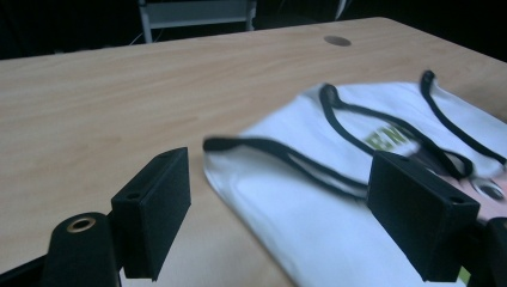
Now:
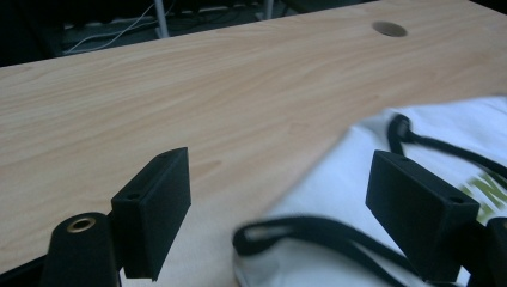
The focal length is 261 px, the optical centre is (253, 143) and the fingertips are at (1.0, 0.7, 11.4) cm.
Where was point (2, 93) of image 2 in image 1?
[26, 75]
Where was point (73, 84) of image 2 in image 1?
[83, 70]
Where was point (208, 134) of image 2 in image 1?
[188, 102]
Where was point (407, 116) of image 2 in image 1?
[338, 90]
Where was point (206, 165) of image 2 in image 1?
[186, 119]
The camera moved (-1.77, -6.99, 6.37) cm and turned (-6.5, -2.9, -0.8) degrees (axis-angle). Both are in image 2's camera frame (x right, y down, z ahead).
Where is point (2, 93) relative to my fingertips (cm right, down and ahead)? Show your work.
In image 1: (26, 75)
Lens distortion: small
Corrected for the turn = (26, 75) rotated by (6.5, 2.9, 0.8) degrees = (42, 43)
Shift in y = 43 − 93 = -50 px
Pixels from centre = 43 − 143 = -100 px
Depth = (focal length × move down − pixels from centre × move ahead) / shift = (261 × (-6.99) − (-100) × 6.37) / (-50) = (-1824.39 − (-637)) / (-50) = -1187.39 / (-50) = 23.7 cm
Right of the camera ≈ -23.0 cm
Down from the camera ≈ -4.6 cm
From the fingertips = (right, down, depth) − fingertips = (-23.0, -4.6, 23.7) − (1.0, 0.7, 11.4) = (-24.0, -5.3, 12.3) cm
Between the fingers? no
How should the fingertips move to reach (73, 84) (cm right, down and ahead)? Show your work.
In image 1: (83, 70)
Lens distortion: small
Corrected for the turn = (83, 70) rotated by (6.5, 2.9, 0.8) degrees = (96, 37)
Shift in y = 37 − 84 = -47 px
Pixels from centre = 37 − 143 = -106 px
Depth = (focal length × move down − pixels from centre × move ahead) / shift = (261 × (-6.99) − (-106) × 6.37) / (-47) = (-1824.39 − (-675.22)) / (-47) = -1149.17 / (-47) = 24.5 cm
Right of the camera ≈ -17.1 cm
Down from the camera ≈ -5.6 cm
From the fingertips = (right, down, depth) − fingertips = (-17.1, -5.6, 24.5) − (1.0, 0.7, 11.4) = (-18.1, -6.3, 13.1) cm
Between the fingers? no
